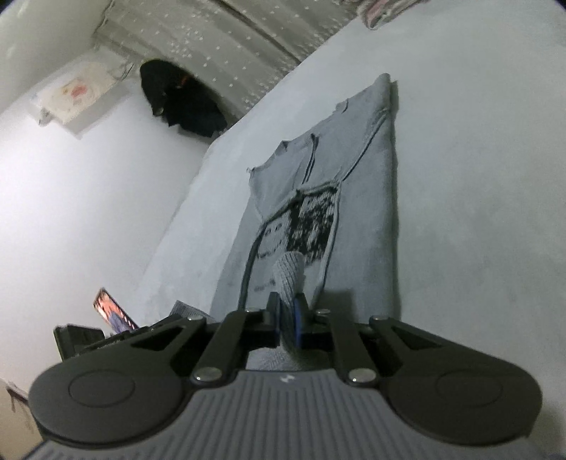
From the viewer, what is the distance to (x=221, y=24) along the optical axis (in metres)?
1.755

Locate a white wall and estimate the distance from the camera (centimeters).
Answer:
[71,197], 143.8 centimeters

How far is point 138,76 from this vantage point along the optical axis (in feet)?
7.045

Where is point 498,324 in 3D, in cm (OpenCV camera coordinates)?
(10.9, 4.6, 9.6)

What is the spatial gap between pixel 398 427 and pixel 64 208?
2.094m

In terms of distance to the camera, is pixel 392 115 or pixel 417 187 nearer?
pixel 417 187

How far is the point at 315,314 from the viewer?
0.334 feet

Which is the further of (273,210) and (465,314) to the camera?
(273,210)

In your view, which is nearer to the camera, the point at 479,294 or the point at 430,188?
the point at 479,294

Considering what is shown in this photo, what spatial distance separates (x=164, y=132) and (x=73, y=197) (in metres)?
1.115

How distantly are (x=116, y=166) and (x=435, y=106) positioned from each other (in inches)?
87.70

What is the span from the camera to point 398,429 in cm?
3.6

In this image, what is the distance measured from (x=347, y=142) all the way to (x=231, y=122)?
2509 millimetres

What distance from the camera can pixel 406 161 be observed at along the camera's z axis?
0.220 m

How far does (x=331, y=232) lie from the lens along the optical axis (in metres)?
0.242

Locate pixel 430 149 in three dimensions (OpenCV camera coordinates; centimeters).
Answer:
(12.9, -7.5, 20.1)

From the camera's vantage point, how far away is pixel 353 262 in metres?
0.205

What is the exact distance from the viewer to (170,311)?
525mm
